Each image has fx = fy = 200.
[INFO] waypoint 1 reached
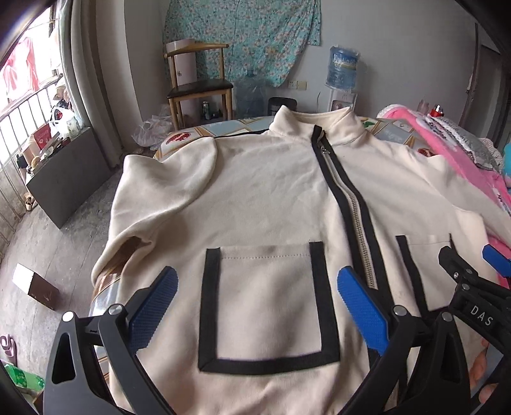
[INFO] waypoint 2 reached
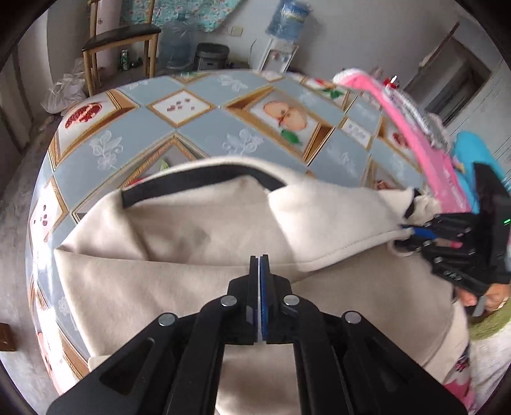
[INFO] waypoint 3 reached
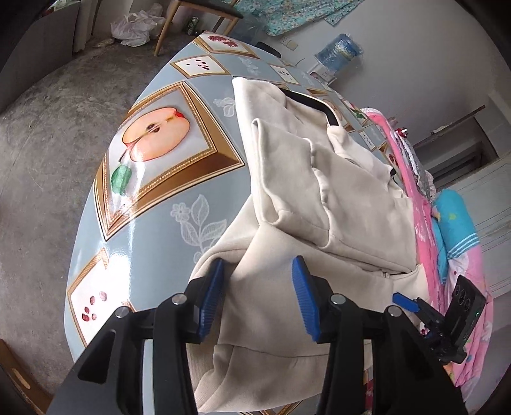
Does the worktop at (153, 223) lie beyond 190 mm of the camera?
No
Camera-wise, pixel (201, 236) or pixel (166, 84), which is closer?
Pixel (201, 236)
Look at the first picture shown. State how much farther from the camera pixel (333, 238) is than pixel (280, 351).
Roughly 75 mm
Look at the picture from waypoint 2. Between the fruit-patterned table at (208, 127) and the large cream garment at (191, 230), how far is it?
Roughly 127 mm
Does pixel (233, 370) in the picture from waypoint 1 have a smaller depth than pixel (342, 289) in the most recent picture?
Yes
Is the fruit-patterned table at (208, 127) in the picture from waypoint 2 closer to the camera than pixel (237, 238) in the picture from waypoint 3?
No
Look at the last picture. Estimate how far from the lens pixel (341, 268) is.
Roughly 169 mm
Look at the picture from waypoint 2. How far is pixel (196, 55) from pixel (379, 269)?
Roughly 1490 mm
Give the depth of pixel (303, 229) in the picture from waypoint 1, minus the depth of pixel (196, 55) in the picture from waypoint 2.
-753 mm
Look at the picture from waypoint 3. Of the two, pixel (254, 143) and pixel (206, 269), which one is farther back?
Pixel (254, 143)
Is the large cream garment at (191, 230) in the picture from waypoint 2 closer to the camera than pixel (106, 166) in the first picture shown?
Yes
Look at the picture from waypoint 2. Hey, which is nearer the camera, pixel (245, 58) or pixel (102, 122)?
Pixel (102, 122)
